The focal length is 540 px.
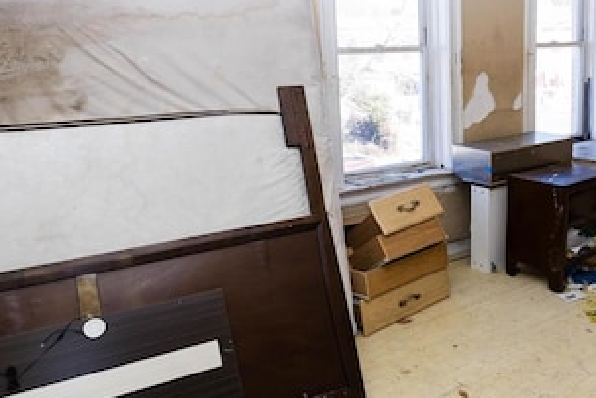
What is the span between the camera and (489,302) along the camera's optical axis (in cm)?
280

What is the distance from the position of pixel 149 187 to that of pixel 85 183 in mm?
191

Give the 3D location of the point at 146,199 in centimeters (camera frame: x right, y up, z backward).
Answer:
(-48, 1, -188)

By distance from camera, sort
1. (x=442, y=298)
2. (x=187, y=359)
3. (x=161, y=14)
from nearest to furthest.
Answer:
(x=187, y=359) → (x=161, y=14) → (x=442, y=298)

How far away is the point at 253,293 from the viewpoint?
6.35 feet

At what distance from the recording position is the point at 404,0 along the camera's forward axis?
10.2ft

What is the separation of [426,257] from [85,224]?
5.38 ft

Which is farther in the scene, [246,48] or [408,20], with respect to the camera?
[408,20]

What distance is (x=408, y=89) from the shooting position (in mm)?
3250

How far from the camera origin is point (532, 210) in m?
2.87

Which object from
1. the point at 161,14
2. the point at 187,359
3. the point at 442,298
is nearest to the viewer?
the point at 187,359

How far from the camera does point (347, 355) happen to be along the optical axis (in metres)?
2.06

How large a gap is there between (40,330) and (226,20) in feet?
4.23

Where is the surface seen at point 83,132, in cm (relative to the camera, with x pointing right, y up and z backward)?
(-68, 22, -186)

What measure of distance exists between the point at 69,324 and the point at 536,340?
6.18ft

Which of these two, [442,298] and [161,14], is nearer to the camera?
[161,14]

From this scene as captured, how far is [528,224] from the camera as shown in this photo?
9.57 ft

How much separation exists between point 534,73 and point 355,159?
1.47m

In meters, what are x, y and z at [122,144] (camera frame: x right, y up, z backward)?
(-0.57, 0.19, -1.89)

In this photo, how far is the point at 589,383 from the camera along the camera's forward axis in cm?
206

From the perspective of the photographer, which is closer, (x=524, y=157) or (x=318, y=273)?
(x=318, y=273)

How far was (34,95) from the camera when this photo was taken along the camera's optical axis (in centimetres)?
199

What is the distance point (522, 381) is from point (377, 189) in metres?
1.30
